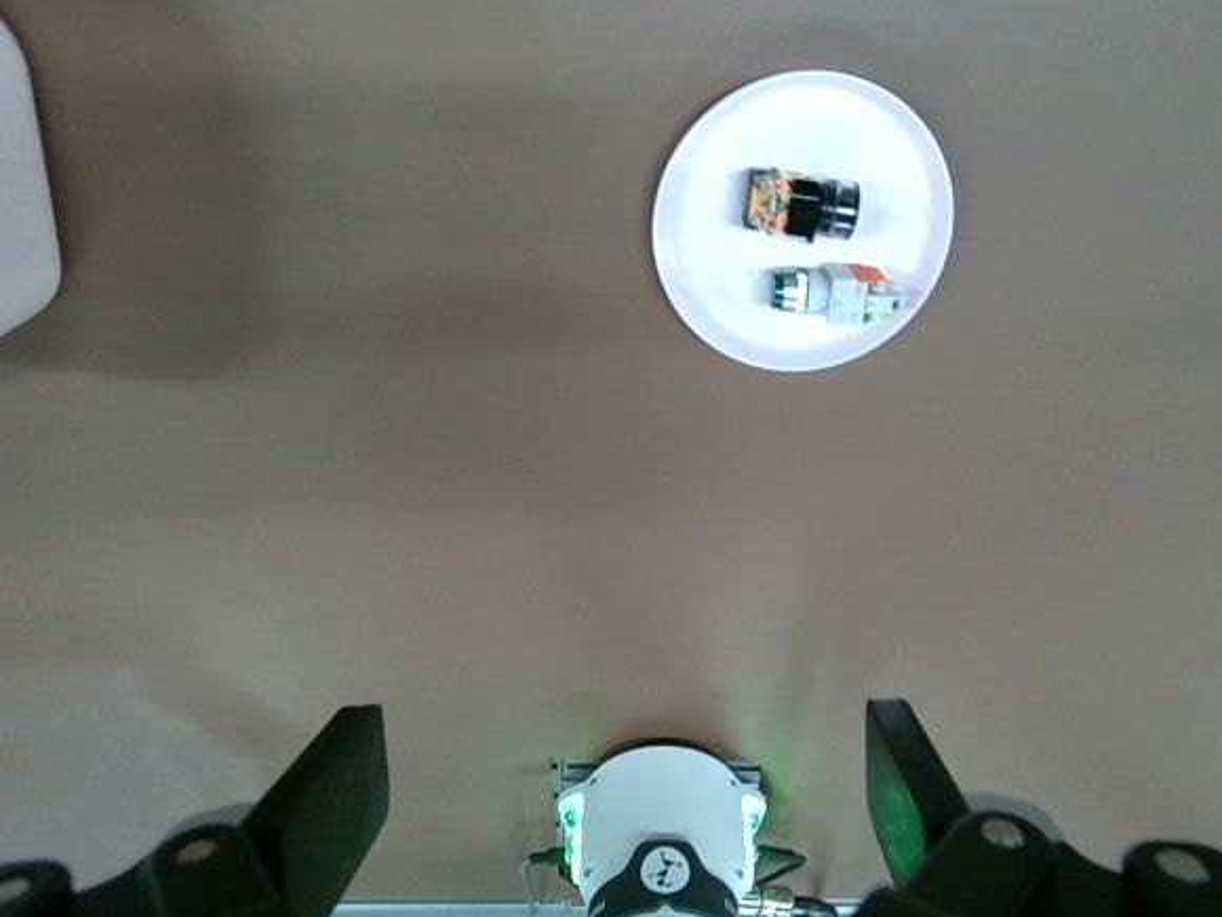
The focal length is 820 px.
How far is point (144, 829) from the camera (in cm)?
75.4
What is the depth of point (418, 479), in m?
0.59
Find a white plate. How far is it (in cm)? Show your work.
Location: (822, 123)
Edges: (654, 221), (951, 221)
Size in pixels = 951 − 654 = 297 px
Actual size ≈ 18.4 cm
Distance from the camera = focal length × actual size ÷ size in pixels = 820 × 18.4 ÷ 297 = 50.8 cm
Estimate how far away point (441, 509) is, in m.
0.60
